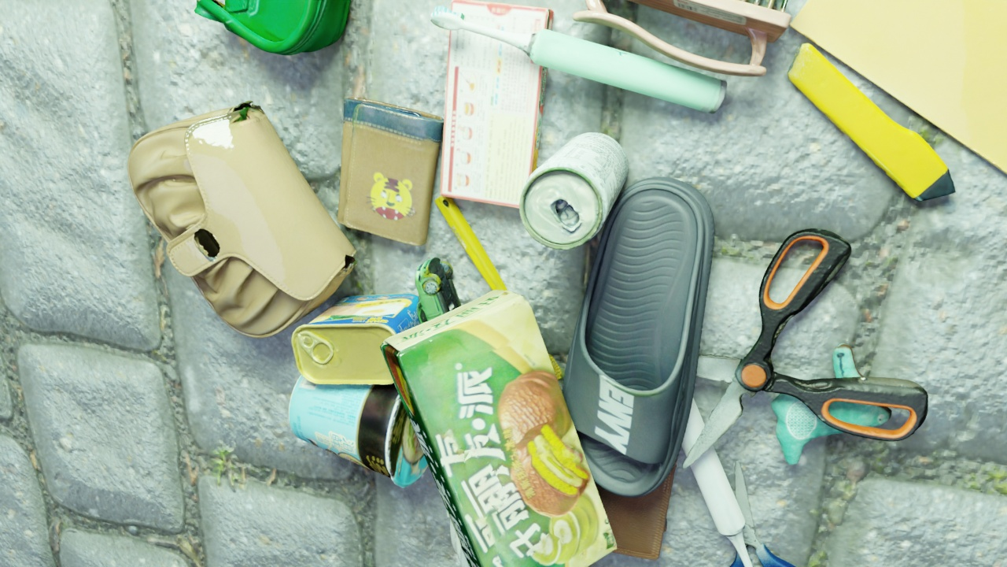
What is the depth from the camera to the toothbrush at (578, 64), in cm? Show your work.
Edge pixels: (431, 15), (724, 97)
Actual span parallel to the image plane ≈ 22.5 cm
Span in the image = √((724 - 431)² + (97 - 15)²) = 304 px
Focal length ≈ 720 px
Distance from the camera = focal length · actual span / span in the image = 720 · 22.5 / 304 = 53.3 cm
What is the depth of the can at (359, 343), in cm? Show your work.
Edge pixels: (301, 325), (417, 324)
Actual span parallel to the image plane ≈ 10.5 cm
Span in the image = √((417 - 301)² + (325 - 324)²) = 116 px
Distance from the camera = focal length · actual span / span in the image = 720 · 10.5 / 116 = 65.2 cm
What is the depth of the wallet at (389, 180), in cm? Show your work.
Edge pixels: (395, 105), (375, 235)
Actual span parallel to the image plane ≈ 11.3 cm
Span in the image = √((395 - 375)² + (235 - 105)²) = 132 px
Distance from the camera = focal length · actual span / span in the image = 720 · 11.3 / 132 = 61.6 cm
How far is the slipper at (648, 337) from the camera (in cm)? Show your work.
Edge pixels: (658, 177), (614, 494)
Actual span parallel to the image plane ≈ 25.4 cm
Span in the image = √((658 - 614)² + (494 - 177)²) = 320 px
Distance from the camera = focal length · actual span / span in the image = 720 · 25.4 / 320 = 57.1 cm
